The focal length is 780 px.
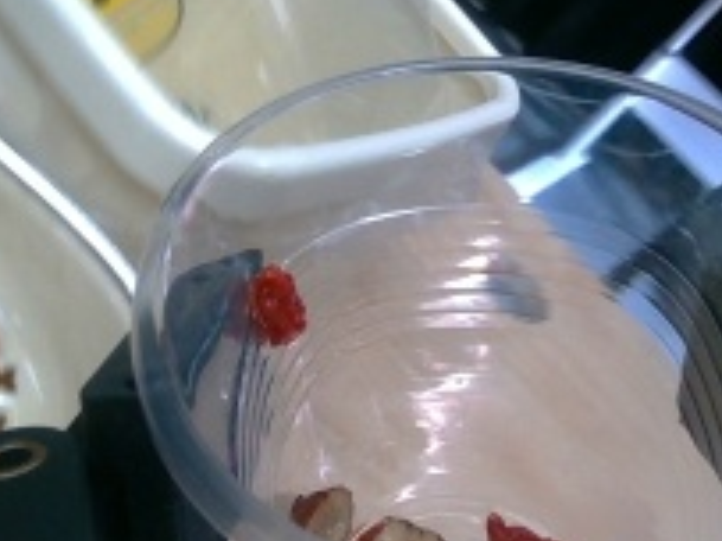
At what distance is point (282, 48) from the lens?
1.067 feet

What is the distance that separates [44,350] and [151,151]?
4.7cm

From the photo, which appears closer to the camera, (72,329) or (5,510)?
(5,510)

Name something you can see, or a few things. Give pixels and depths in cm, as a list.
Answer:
- cup [641,439]: 13.7 cm

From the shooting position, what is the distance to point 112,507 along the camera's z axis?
7.5cm

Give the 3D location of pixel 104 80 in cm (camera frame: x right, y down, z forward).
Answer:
(-5.4, -4.1, 16.8)

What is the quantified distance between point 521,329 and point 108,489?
0.094 meters

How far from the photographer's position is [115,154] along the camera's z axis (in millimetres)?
173

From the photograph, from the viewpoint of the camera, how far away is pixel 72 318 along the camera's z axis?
0.160 meters

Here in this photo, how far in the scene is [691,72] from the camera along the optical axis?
168.4 cm

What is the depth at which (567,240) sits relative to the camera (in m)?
0.133

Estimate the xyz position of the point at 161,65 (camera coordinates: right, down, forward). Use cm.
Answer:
(-8.9, -9.2, 35.5)

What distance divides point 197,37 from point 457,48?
0.128 meters

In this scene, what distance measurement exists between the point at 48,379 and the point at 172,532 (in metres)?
0.098

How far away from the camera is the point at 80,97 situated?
17.4cm

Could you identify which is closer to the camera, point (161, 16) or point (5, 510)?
point (5, 510)

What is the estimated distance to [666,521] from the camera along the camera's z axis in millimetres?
131
